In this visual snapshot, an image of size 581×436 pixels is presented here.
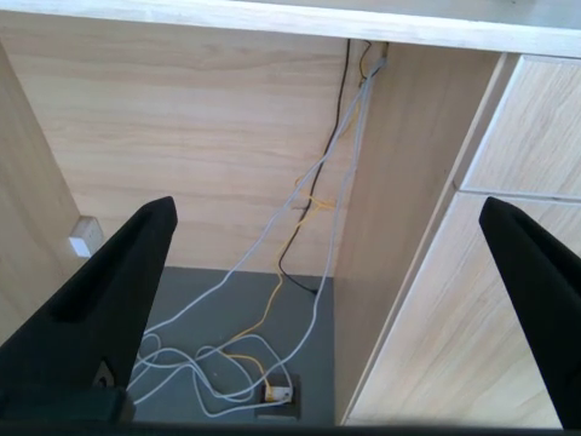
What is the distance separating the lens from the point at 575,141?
320 mm

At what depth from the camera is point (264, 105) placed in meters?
0.880

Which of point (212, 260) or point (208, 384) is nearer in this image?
point (208, 384)

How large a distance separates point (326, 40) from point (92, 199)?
0.740 metres

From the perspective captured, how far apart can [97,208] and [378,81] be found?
816 mm

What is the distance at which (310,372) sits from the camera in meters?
1.072

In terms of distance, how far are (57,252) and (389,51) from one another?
918mm

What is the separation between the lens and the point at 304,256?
119.6cm

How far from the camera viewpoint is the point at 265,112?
889 millimetres

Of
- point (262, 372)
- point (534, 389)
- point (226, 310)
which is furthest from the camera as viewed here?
point (226, 310)

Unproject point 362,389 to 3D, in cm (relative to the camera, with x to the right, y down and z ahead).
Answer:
(12.6, 29.9, 70.5)

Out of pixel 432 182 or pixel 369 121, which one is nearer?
pixel 432 182

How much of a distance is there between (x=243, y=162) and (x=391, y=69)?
0.427m

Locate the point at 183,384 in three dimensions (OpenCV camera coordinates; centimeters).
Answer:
(-27.4, 43.0, 105.8)

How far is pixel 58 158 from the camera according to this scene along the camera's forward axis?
3.372 feet

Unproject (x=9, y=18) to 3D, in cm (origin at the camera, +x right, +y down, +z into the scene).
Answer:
(-53.3, -37.8, 80.8)

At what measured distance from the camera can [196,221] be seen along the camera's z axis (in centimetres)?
114.0

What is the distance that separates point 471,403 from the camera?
0.705m

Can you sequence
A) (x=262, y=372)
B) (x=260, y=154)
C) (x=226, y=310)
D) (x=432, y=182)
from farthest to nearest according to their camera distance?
(x=226, y=310)
(x=262, y=372)
(x=260, y=154)
(x=432, y=182)

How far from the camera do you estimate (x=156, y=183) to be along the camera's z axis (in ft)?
3.474

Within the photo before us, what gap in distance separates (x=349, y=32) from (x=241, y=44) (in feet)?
1.907

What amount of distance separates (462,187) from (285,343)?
857 mm

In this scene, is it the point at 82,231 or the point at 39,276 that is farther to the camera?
the point at 82,231
